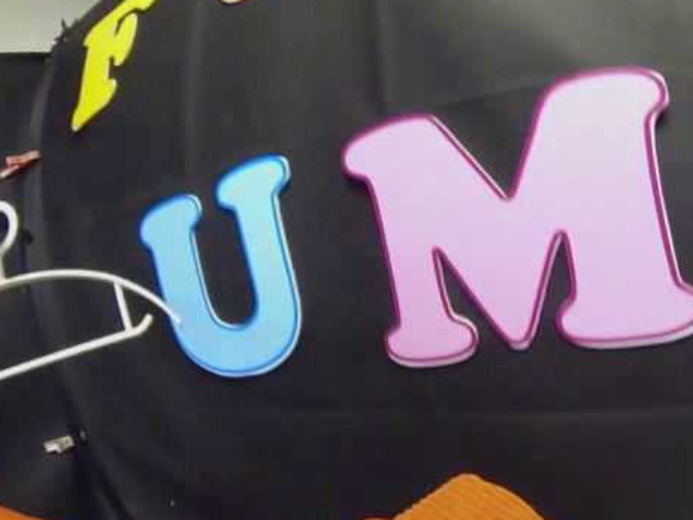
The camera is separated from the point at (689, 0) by 32.6cm.
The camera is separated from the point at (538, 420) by 44.5cm.
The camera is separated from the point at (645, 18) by 35.4cm.
